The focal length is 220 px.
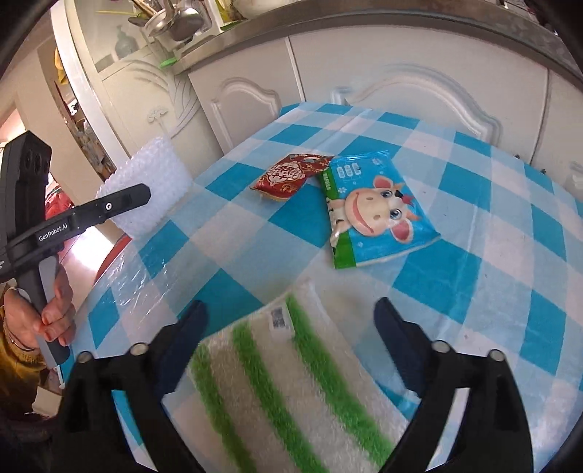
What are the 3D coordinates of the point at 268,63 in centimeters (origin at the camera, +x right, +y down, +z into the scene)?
(-4.8, -34.8, 33.7)

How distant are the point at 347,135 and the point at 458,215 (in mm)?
169

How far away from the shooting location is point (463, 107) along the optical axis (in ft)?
0.652

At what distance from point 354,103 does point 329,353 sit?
1.197 feet

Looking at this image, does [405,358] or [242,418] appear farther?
[242,418]

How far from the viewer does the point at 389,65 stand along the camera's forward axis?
0.224 m

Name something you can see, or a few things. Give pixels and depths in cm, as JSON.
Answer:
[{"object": "cartoon cow", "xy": [371, 211], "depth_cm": 15.3}, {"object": "red snack packet", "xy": [288, 176], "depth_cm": 18.9}]

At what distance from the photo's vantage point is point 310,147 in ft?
0.831

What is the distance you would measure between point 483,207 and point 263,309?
0.676 feet

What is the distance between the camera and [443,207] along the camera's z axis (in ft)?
0.519

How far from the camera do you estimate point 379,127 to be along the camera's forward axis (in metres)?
0.257

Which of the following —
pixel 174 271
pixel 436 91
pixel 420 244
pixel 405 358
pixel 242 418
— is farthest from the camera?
pixel 436 91

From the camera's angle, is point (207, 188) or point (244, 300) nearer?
point (244, 300)

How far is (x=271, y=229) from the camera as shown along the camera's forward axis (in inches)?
7.27

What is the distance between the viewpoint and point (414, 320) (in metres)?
0.115

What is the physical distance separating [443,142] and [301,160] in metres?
0.188

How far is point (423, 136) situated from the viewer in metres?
0.228

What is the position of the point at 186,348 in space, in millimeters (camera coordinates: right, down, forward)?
(-48, 49, 85)
